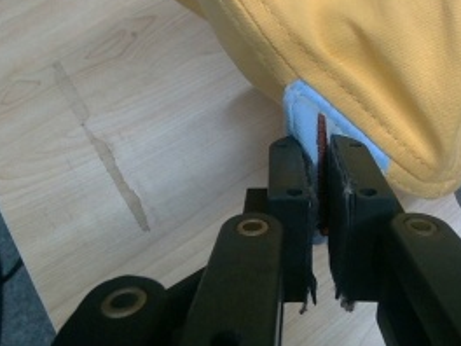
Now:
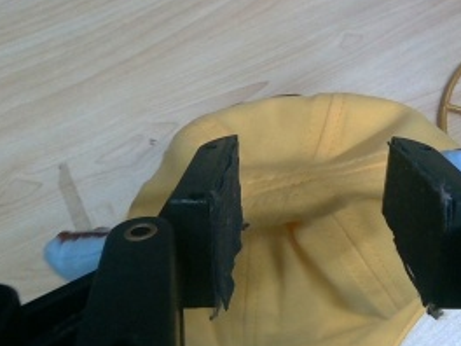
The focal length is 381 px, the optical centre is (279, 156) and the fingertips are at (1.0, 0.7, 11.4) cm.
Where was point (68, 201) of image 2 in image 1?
[72, 105]
